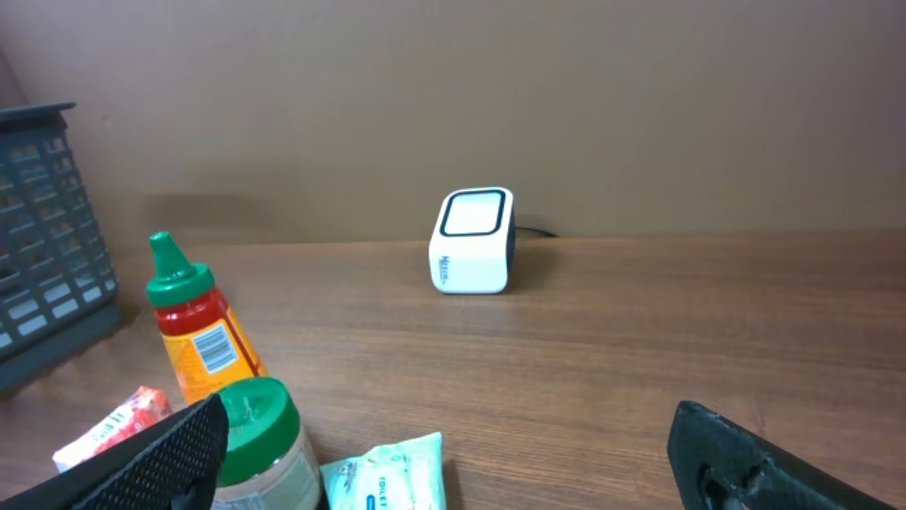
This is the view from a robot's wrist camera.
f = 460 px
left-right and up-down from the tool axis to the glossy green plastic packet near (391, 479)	left by 3.5 cm; down by 16.2 cm
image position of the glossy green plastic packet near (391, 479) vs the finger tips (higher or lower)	lower
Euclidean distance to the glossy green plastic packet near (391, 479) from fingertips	20.3 cm
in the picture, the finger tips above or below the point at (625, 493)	above
